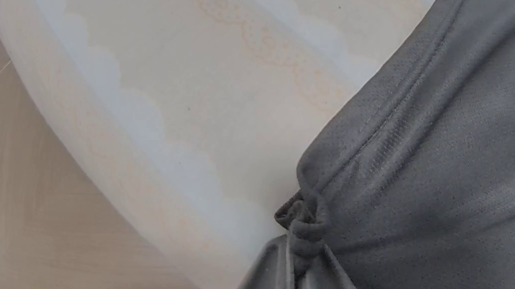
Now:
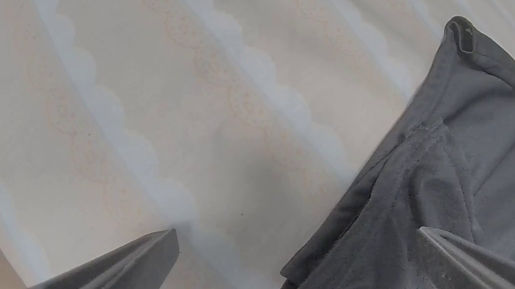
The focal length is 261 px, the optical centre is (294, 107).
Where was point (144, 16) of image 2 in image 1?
out of view
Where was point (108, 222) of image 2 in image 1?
[204, 22]
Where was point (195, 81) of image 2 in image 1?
out of view
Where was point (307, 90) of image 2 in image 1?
out of view
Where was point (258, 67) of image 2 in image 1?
out of view
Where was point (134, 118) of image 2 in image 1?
out of view
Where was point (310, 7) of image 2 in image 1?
out of view
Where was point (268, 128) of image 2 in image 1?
out of view
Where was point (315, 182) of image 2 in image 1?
out of view
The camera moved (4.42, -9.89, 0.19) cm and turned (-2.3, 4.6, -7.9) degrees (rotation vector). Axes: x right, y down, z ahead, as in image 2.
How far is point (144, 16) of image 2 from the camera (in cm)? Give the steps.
Match in image 1: out of view, so can't triangulate
Depth by eye ≈ 13.2 cm
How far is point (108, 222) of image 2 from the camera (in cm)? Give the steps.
Match in image 1: (204, 22)
Lens distortion: too large to triangulate
Depth by eye ≈ 9.9 cm
